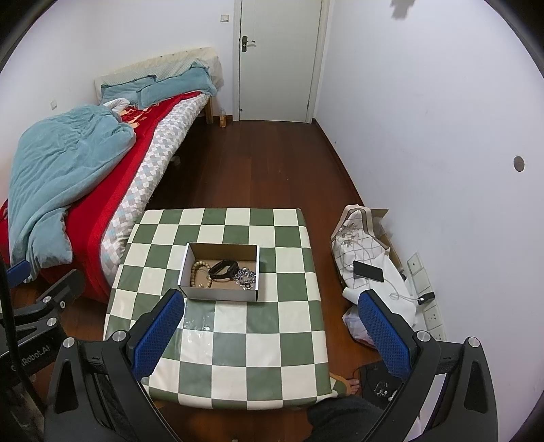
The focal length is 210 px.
What distance is the spot at pixel (245,67) from the camera at?
a. 5.02 metres
b. 1.67 metres
c. 2.90 metres
d. 0.97 metres

b. 1.67 metres

quick check: the spot at pixel (285,400) or the spot at pixel (299,111) closer to cam?
a. the spot at pixel (299,111)
b. the spot at pixel (285,400)

b. the spot at pixel (285,400)

The spot at pixel (327,170) or the spot at pixel (240,113), farther from camera?
a. the spot at pixel (240,113)
b. the spot at pixel (327,170)

a. the spot at pixel (240,113)

Is the spot at pixel (296,71) more remote from the camera than the spot at pixel (369,358)?
a. No
b. Yes

b. Yes

